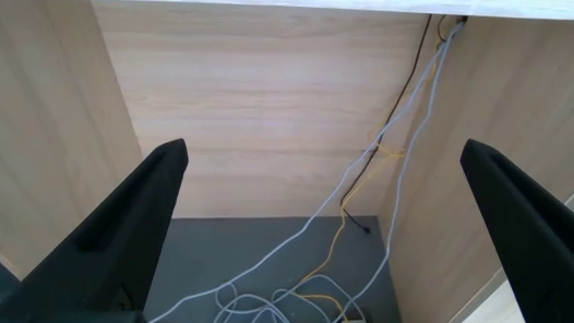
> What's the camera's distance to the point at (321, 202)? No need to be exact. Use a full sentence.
In this image, the depth of the point at (321, 202) is roughly 120 cm.
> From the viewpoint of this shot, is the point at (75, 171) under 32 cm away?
No
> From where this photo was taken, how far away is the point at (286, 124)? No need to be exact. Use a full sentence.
Measured from the camera, the point at (286, 124) is 97 cm away.
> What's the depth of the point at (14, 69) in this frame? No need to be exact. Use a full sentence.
The distance from the camera to the point at (14, 69) is 52 cm.
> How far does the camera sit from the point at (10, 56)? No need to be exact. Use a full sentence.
From the viewpoint of this photo, the point at (10, 56) is 52 cm away.
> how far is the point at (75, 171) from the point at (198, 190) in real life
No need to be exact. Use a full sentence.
The actual distance between the point at (198, 190) and the point at (75, 171) is close to 48 cm.
